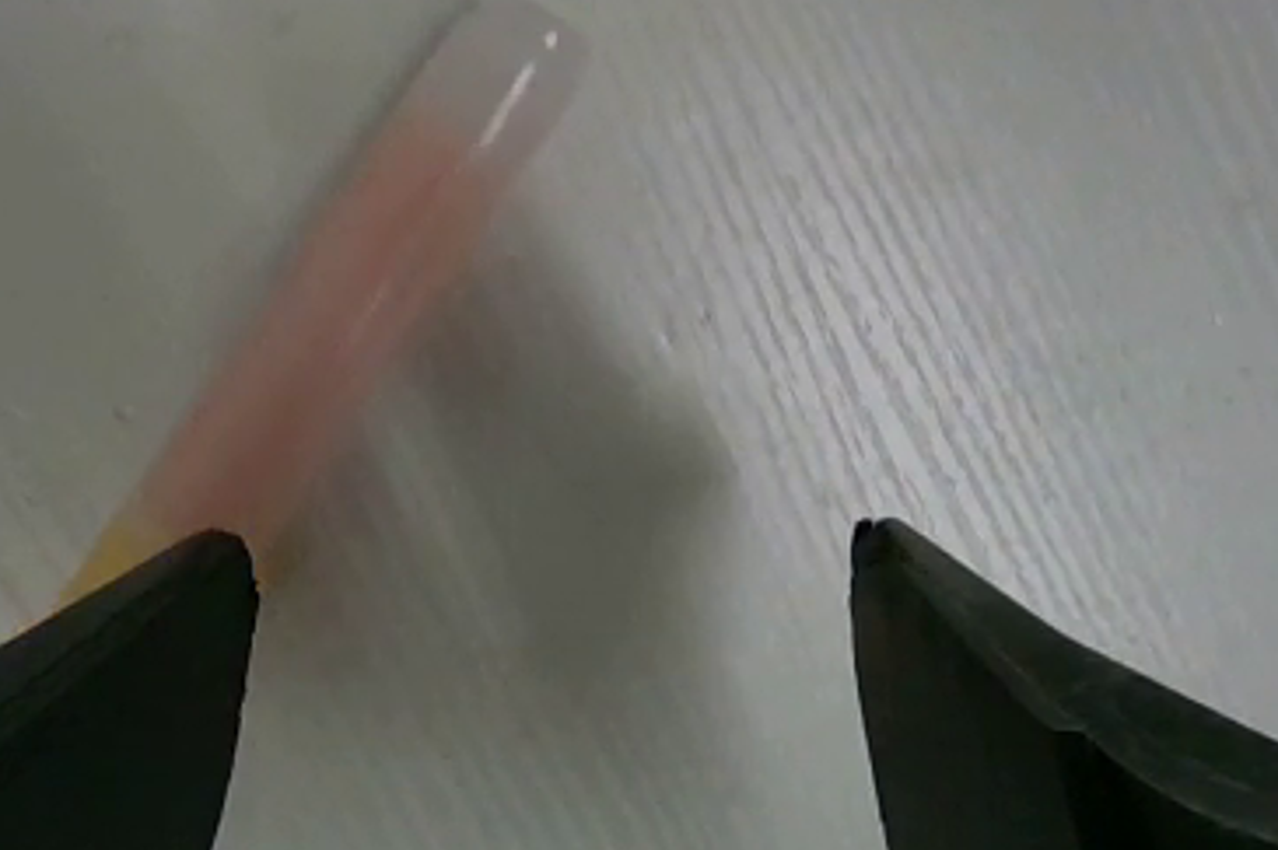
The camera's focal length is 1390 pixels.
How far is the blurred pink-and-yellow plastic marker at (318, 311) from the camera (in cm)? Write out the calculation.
Real size ~ 1.8 cm
Edge pixels: (270, 281), (394, 360)
Size in the image = sqrt((394 - 270)**2 + (360 - 281)**2) = 147 px
Depth = focal length * real size / size in the image = 1390 * 1.8 / 147 = 17.0 cm
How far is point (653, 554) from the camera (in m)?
0.180
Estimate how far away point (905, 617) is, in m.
0.122
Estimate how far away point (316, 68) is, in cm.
16.8
